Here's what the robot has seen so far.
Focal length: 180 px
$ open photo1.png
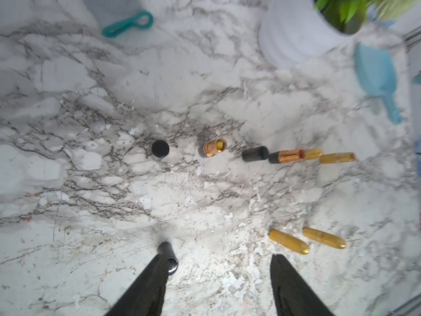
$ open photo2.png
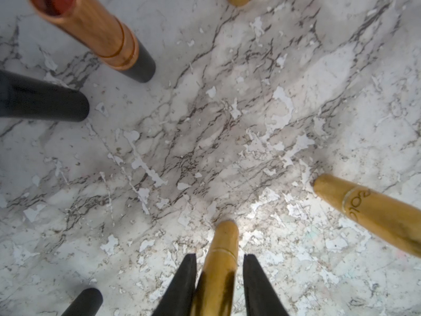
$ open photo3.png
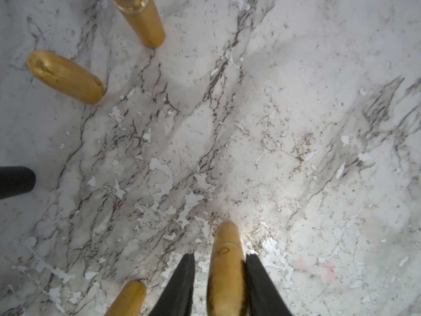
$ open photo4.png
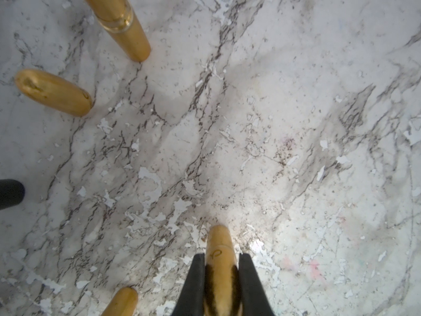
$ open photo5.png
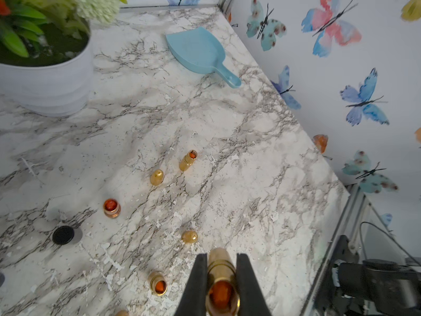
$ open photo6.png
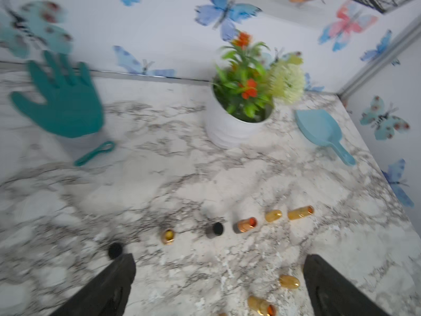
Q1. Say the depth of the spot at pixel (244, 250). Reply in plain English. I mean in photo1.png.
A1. 0.280 m.

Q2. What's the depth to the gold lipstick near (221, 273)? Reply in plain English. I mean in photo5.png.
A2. The depth is 0.076 m.

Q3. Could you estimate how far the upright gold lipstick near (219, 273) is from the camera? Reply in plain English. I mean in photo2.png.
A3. 0.083 m, roughly.

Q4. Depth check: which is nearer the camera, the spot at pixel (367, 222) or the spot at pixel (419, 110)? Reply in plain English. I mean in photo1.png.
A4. It's the spot at pixel (367, 222).

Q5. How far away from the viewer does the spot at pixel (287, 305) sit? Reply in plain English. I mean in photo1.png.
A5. 0.069 m, roughly.

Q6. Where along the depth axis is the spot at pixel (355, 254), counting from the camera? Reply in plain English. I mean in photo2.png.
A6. Roughly 0.136 m from the viewpoint.

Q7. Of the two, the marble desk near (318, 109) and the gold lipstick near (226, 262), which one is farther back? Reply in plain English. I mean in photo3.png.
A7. The marble desk is the farther one.

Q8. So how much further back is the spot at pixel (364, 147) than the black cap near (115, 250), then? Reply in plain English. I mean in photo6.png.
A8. By about 0.296 m.

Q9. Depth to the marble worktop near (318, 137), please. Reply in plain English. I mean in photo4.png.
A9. Looks like 0.137 m.

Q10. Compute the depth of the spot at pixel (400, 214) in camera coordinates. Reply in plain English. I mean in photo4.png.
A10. It's about 0.141 m away.

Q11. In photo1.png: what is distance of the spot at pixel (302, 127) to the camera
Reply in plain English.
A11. Around 0.344 m.

